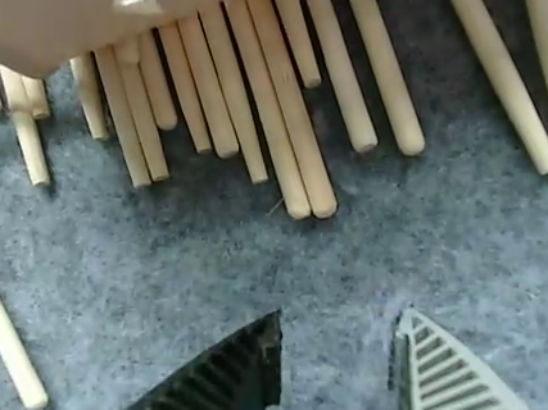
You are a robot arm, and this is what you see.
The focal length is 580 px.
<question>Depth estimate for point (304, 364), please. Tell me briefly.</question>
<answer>0.134m.</answer>
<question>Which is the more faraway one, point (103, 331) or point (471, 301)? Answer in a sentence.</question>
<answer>The farther one is point (103, 331).</answer>
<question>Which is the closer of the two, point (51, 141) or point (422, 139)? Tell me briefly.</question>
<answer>Point (422, 139), it seems.</answer>
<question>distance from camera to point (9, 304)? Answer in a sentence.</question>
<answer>It's roughly 0.156m from the lens.</answer>
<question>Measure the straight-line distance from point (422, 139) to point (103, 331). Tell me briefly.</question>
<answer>roughly 0.092m</answer>
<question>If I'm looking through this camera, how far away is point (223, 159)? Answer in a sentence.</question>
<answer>That's 0.144m.</answer>
